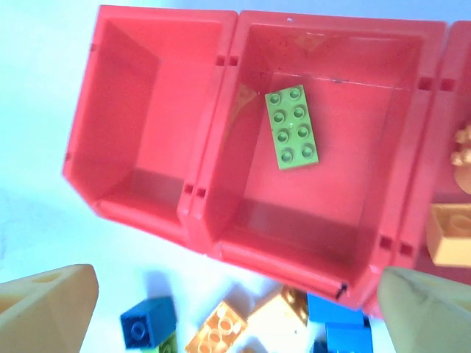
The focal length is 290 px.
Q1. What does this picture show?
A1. A robot gripper's camera looks down at red bins on a pale surface, with toy bricks in and around them.

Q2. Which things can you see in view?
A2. I can see red bins, green, blue and orange toy bricks, and two gripper fingers.

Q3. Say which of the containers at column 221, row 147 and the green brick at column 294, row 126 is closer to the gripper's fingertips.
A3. the containers

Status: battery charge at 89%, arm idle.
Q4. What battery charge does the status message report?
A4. The battery charge is reported as 89%.

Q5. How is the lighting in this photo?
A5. Bright, with a washed-out pale surface.

